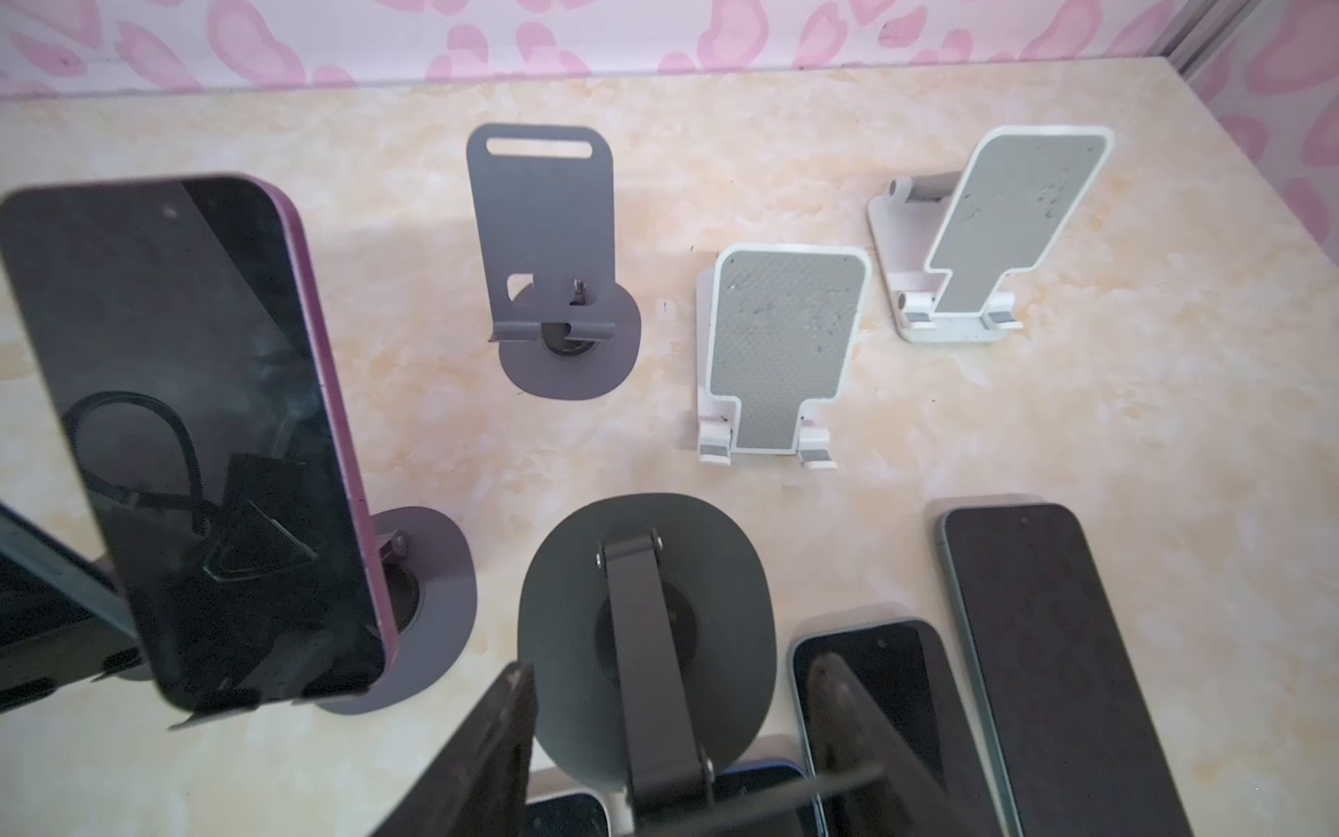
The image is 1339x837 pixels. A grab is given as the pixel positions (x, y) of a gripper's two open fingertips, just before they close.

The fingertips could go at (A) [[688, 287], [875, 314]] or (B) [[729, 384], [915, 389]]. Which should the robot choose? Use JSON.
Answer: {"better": "A", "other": "slips"}

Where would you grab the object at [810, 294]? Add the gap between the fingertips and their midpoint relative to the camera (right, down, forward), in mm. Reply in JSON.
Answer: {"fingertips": [[685, 295], [871, 303]], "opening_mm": 86, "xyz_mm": [52, -52, 216]}

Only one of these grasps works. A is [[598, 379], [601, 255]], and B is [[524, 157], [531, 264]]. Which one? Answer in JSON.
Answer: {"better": "B", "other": "finger_hits_object"}

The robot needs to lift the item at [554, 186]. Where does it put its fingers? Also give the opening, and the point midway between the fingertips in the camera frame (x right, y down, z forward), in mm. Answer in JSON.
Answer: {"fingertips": [[469, 201], [628, 210]], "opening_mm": 71, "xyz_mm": [-52, -89, 208]}

